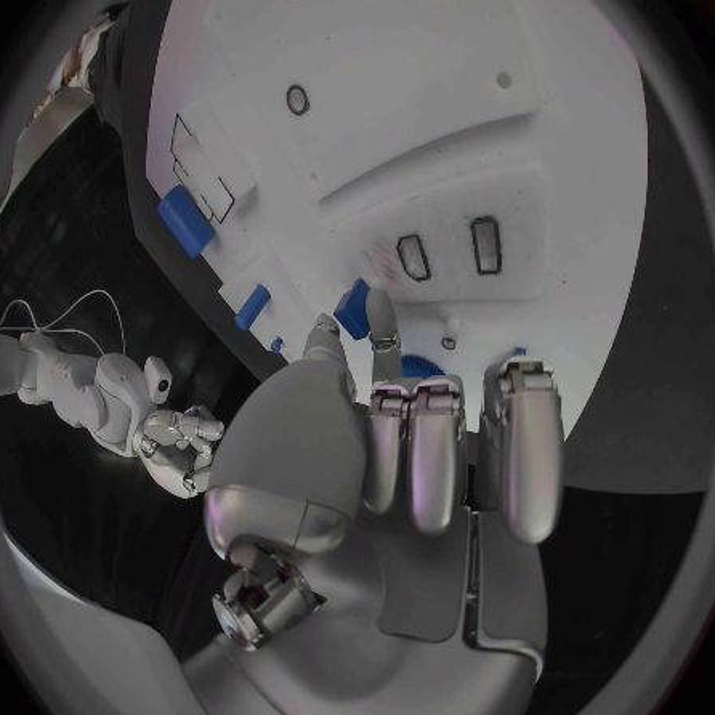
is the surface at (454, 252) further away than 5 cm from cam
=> Yep
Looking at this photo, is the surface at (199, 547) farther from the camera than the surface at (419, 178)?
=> Yep
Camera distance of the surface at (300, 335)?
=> 23.2 cm
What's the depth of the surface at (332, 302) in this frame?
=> 18.4 cm
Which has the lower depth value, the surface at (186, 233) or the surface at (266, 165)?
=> The surface at (266, 165)
